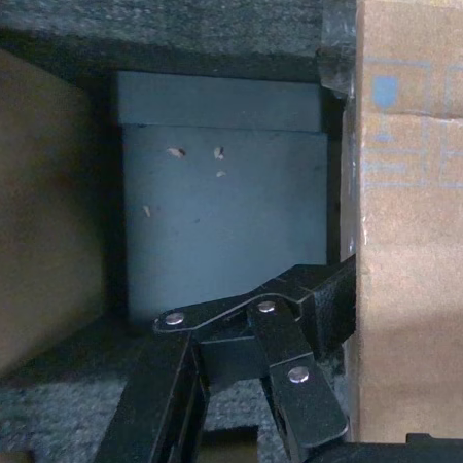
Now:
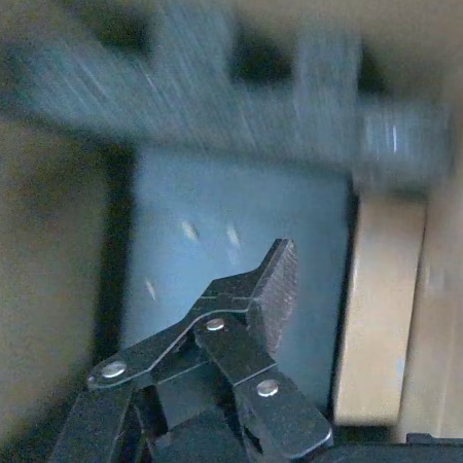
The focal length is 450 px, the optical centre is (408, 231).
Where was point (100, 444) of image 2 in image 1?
on the gripper
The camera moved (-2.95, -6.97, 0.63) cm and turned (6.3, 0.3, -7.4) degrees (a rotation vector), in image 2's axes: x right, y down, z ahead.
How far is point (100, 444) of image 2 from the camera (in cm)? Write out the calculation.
Match in image 1: it moves with the camera, so can't triangulate
Estimated depth ≈ 7.2 cm
